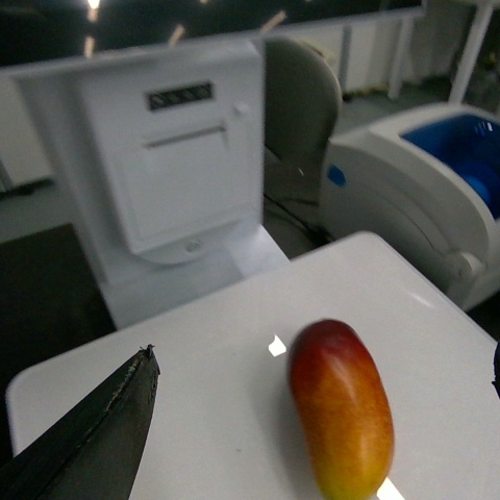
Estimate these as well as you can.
In this image, how far are the gripper's fingertips from the smooth oval dark red mango at pixel (336, 390)?
1) 326 mm
2) 165 mm
3) 84 mm
=> 2) 165 mm
